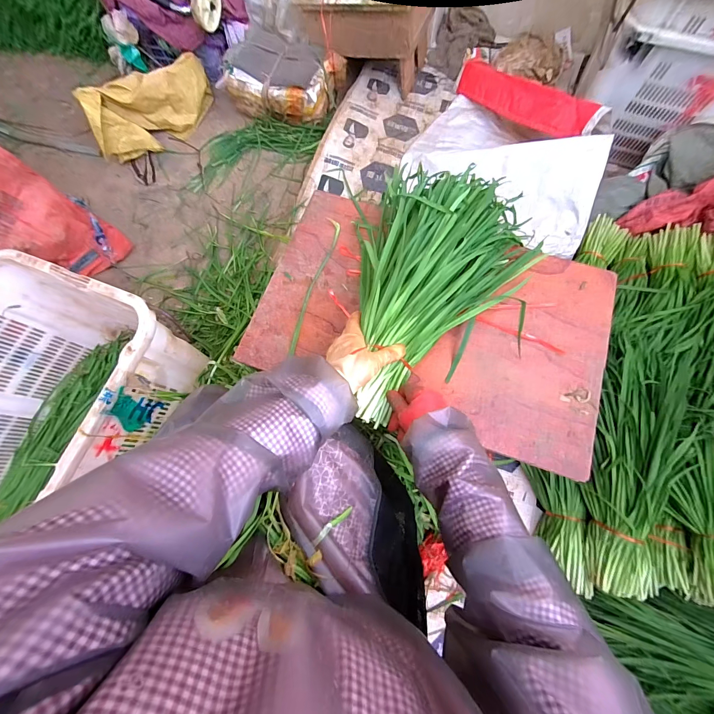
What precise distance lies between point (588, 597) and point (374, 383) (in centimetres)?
69.7

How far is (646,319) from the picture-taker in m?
0.810

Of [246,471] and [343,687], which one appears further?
[246,471]

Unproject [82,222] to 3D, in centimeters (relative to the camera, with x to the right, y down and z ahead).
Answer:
(-90.3, -44.1, 107.6)

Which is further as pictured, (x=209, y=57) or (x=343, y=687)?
(x=209, y=57)

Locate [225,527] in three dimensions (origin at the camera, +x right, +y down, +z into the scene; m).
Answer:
(-0.108, 0.140, 0.268)

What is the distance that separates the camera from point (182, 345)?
29.29 inches

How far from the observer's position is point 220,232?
3.742ft

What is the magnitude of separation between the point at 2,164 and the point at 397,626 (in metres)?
1.366

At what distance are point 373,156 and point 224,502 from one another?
120.2 cm

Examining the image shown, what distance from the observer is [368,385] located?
0.475 m

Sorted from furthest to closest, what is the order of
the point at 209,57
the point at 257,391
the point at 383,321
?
the point at 209,57 > the point at 383,321 > the point at 257,391

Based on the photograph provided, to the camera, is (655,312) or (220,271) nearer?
(655,312)

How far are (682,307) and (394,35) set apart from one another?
1.165 metres

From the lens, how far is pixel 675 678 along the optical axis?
0.620m

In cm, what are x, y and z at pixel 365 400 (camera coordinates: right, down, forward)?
(1.2, 6.4, 48.0)

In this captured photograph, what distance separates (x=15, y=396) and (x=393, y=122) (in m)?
1.435

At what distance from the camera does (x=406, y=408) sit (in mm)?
456

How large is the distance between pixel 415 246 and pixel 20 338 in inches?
38.12

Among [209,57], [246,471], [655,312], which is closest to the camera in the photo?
[246,471]

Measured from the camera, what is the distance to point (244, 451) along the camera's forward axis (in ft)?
1.060

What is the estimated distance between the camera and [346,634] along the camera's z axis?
0.253m

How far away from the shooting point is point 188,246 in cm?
113.3
